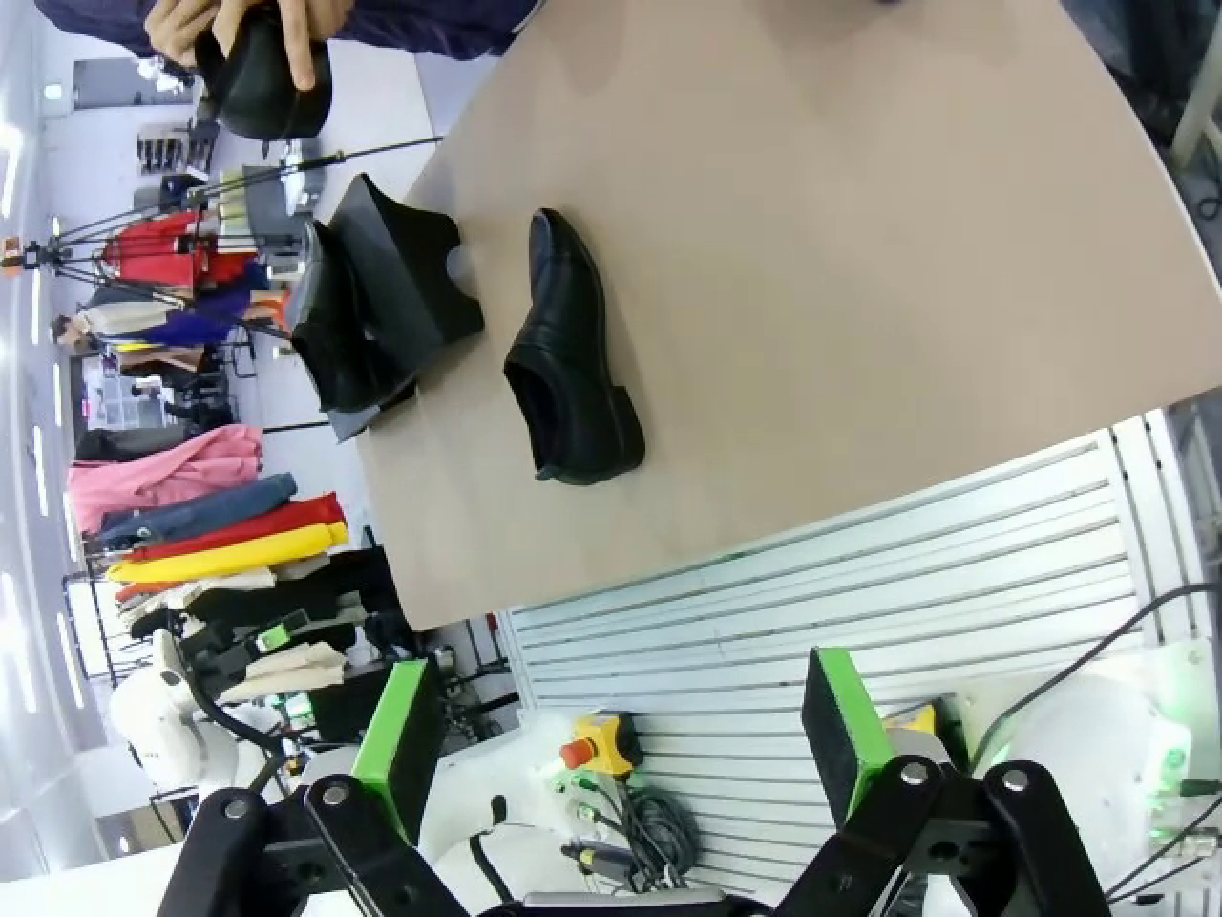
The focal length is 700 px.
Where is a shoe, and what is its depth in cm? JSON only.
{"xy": [587, 440], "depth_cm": 59.2}
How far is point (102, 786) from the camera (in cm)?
291.6
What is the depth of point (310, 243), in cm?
85.0
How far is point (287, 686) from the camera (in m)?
1.930
